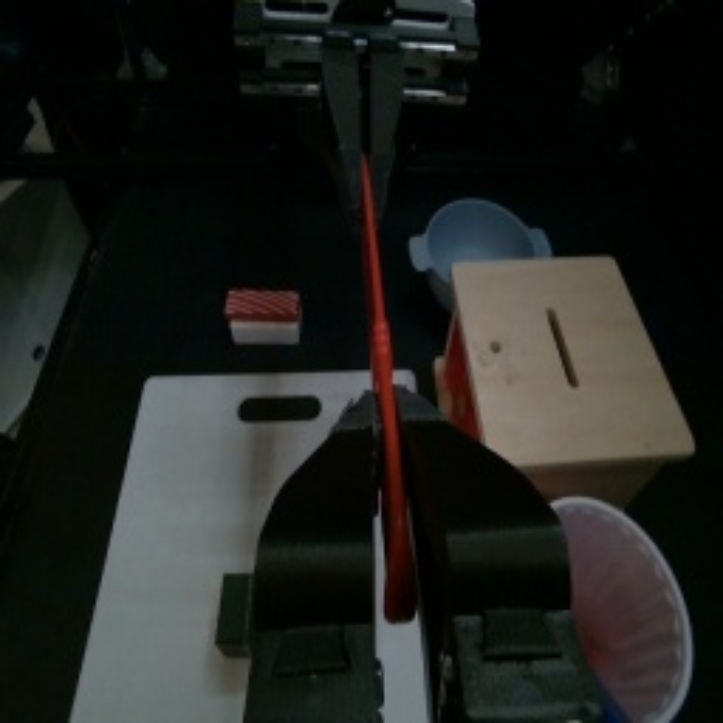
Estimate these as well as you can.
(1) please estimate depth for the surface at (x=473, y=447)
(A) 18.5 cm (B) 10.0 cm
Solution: B
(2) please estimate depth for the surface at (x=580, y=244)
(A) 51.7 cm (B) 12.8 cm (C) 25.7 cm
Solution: A
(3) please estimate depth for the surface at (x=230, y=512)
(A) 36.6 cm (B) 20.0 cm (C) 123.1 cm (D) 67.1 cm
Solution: A
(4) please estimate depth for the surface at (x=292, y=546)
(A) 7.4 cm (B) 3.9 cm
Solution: A
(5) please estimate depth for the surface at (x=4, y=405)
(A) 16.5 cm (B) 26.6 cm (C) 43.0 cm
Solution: C
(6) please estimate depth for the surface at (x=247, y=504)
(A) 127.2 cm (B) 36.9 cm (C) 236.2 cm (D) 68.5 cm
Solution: B
